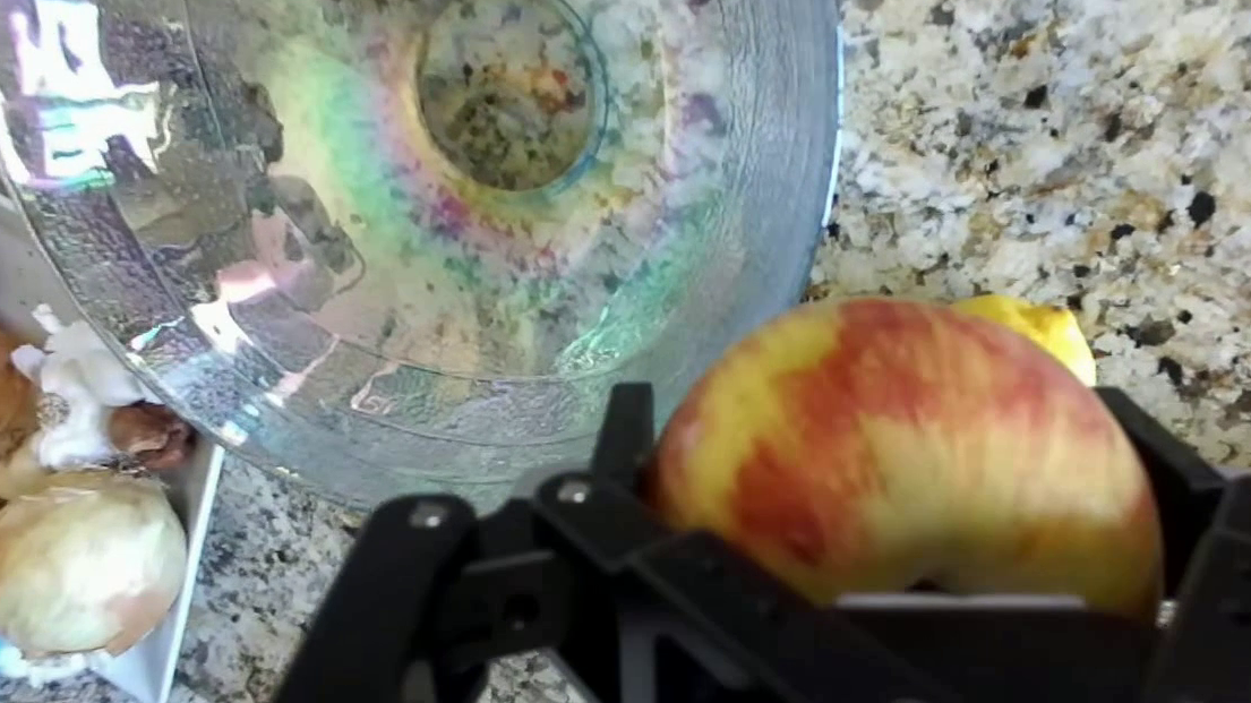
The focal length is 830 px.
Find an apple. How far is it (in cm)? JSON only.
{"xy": [889, 449], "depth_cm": 11.3}
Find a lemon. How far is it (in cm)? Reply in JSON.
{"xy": [1054, 325], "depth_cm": 28.3}
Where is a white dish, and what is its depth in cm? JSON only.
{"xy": [18, 277], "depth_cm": 42.7}
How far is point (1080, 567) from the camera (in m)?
0.11
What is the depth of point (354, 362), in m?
0.36
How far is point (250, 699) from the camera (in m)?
0.51
